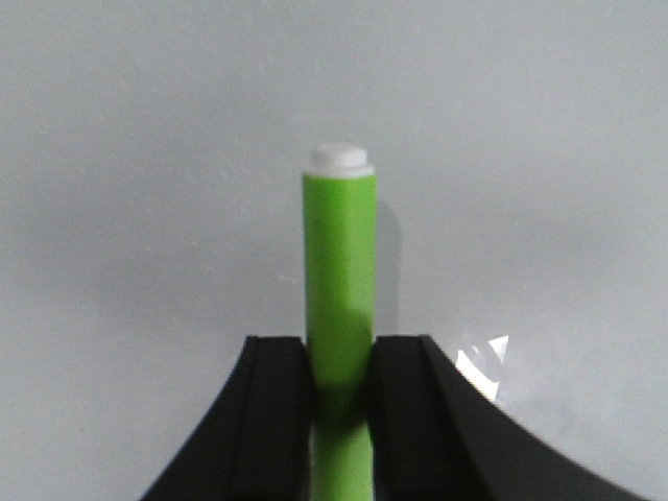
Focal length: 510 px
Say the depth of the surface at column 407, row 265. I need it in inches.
5 inches
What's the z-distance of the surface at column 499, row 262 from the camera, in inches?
5 inches
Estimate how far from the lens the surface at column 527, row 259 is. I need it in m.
0.13 metres
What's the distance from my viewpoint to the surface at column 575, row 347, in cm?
14 centimetres
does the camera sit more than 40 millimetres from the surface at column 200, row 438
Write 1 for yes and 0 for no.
1
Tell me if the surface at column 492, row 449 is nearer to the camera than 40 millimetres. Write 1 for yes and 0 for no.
0
